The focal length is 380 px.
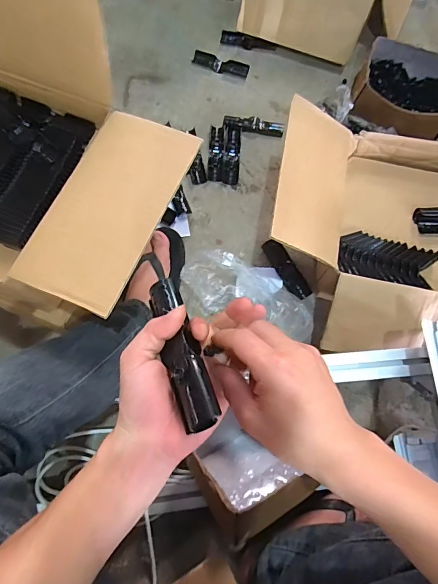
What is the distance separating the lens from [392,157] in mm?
742

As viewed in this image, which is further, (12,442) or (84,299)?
(84,299)

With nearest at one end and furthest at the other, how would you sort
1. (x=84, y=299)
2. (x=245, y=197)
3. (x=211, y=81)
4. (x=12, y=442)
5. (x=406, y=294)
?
1. (x=12, y=442)
2. (x=84, y=299)
3. (x=406, y=294)
4. (x=245, y=197)
5. (x=211, y=81)

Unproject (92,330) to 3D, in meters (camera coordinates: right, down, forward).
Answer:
(-0.175, 0.053, 0.528)

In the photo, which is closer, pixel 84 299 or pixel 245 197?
pixel 84 299

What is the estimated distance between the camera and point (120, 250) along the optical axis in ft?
1.464

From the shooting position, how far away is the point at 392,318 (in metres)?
0.618

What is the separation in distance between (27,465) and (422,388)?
52.2 centimetres

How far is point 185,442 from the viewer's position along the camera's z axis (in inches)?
12.04

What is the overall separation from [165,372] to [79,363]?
0.197 m

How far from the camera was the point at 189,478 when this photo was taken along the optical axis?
1.934 feet

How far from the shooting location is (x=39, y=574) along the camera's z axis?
10.24 inches

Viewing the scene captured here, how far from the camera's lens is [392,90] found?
86.4cm

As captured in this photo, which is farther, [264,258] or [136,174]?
[264,258]

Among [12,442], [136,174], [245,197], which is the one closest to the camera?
[12,442]

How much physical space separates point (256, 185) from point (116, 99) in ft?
1.223

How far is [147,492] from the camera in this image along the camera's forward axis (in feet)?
0.976

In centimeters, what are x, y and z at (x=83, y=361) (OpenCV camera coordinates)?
(-16.6, 8.6, 46.9)

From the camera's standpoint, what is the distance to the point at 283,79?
34.64 inches

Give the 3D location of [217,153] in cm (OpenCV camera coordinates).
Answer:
(-0.3, -29.4, 81.3)

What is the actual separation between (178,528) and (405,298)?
52.1 cm

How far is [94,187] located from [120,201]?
0.042 metres

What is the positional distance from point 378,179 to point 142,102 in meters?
0.543
